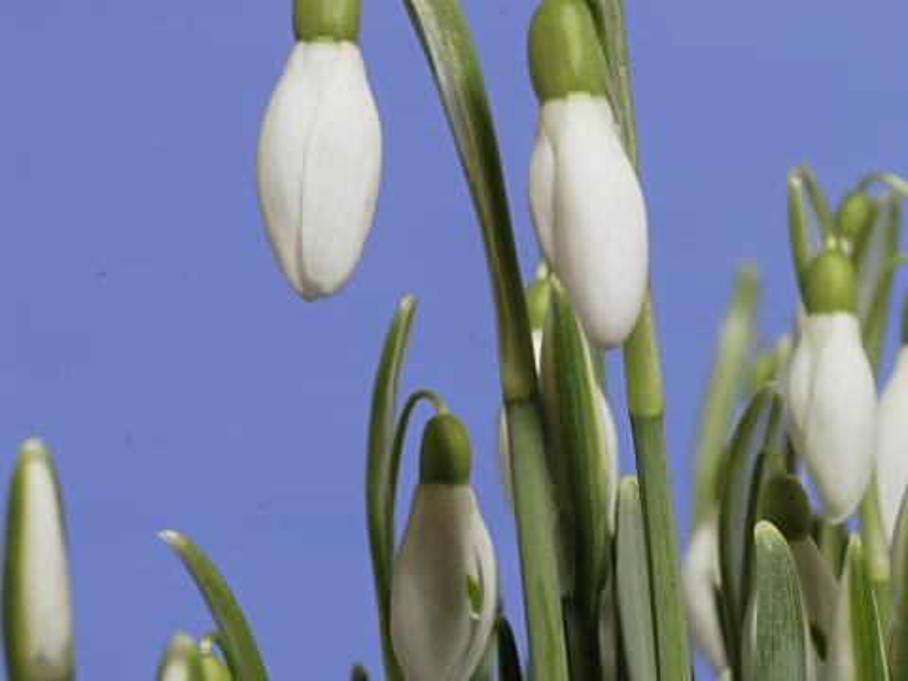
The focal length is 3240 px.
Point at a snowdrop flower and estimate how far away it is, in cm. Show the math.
Position in the image: (833, 390)
Edge pixels: (827, 250), (838, 521)
Span in pixels = √((838 − 827)² + (521 − 250)²) = 271 px
True span ≈ 2.4 cm
Distance = focal length × true span / span in pixels = 3240 × 2.4 / 271 = 28.7 cm
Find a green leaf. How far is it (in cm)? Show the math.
Position in the image: (577, 453)
Edge pixels: (558, 282), (589, 649)
Span in pixels = √((589 − 558)² + (649 − 282)²) = 368 px
True span ≈ 3.1 cm
Distance = focal length × true span / span in pixels = 3240 × 3.1 / 368 = 27.3 cm
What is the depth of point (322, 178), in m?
0.250
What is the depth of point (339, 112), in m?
0.251
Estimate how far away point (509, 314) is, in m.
0.263
